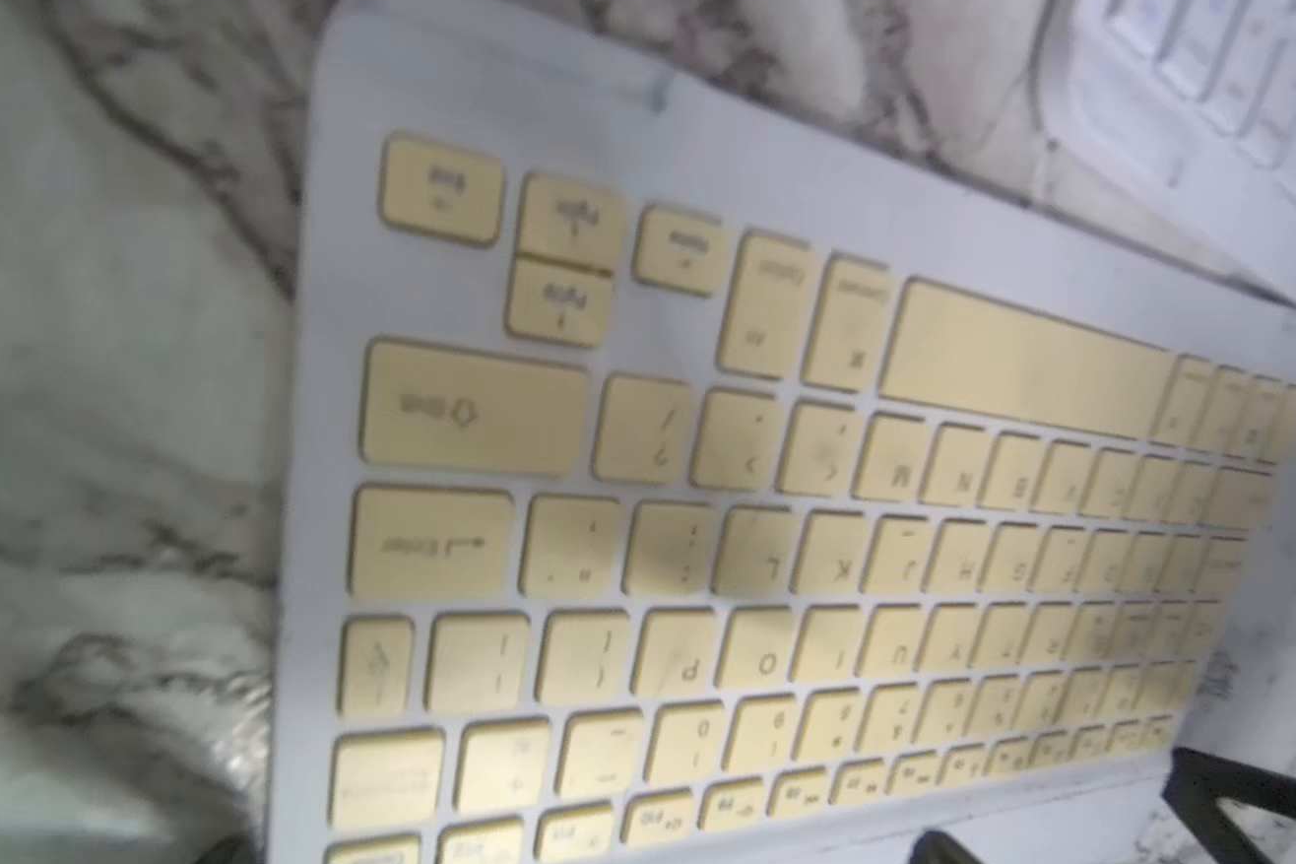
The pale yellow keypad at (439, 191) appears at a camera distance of 3.0 inches.
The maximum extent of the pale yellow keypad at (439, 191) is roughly 0.6 inches.
